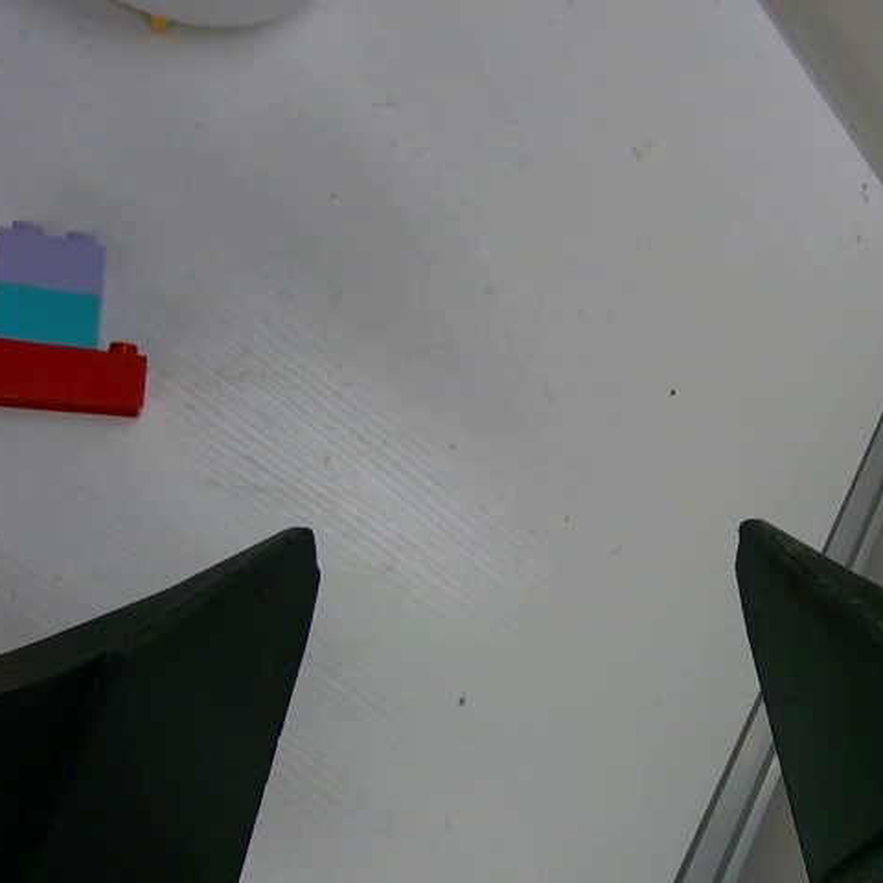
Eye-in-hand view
which direction should the gripper slide sideways so it gets farther from the lilac brick at (35, 258)?
A) left
B) right
B) right
Horizontally, is the teal block at (35, 313) to the left or right of the gripper in the frame?
A) left
B) right
A) left
Assess: does a 6.4 centimeters forward motion of the gripper take the fingertips past the lilac brick at (35, 258)?
A) Yes
B) No
B) No
